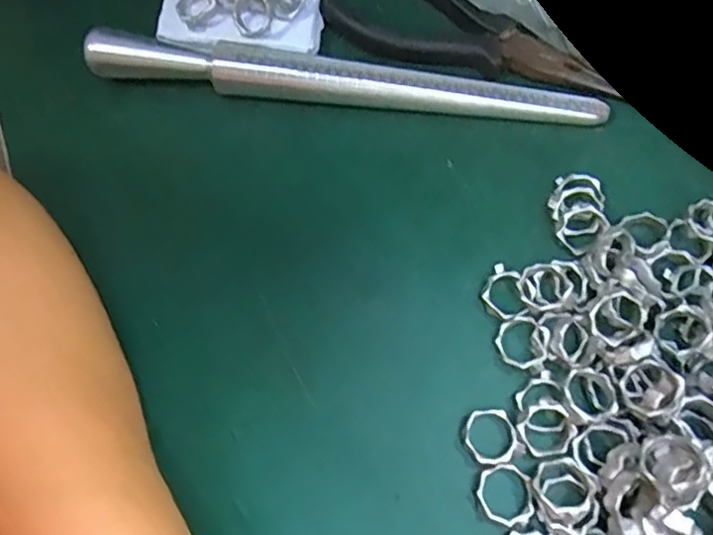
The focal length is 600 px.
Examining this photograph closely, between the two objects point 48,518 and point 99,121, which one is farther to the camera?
point 99,121

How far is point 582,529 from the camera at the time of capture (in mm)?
214

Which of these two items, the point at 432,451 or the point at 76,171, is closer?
the point at 432,451

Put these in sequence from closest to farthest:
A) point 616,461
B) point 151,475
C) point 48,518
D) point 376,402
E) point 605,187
1. point 48,518
2. point 151,475
3. point 616,461
4. point 376,402
5. point 605,187

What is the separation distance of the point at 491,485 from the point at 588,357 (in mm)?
65

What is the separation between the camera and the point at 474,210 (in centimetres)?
27.0

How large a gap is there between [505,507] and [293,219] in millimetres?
157

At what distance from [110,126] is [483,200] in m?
0.18

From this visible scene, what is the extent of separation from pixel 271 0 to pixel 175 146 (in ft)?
0.27

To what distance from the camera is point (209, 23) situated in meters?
0.29

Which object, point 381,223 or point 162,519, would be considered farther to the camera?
point 381,223

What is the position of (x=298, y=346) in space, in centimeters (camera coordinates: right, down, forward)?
(-2.5, 3.4, 25.7)

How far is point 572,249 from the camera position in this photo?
0.26 meters

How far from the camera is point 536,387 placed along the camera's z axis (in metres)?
0.24

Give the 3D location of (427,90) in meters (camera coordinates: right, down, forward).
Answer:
(0.032, -0.081, 0.274)

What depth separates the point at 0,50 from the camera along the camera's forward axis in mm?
369

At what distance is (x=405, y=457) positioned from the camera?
23.9 cm

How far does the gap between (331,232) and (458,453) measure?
115 millimetres

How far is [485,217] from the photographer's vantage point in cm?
26.8

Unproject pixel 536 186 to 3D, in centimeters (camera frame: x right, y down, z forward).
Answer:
(8.1, -3.6, 27.0)

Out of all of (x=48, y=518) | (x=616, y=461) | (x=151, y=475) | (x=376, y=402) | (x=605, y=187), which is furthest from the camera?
(x=605, y=187)

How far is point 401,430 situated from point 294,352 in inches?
2.18

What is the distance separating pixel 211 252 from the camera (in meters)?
0.28
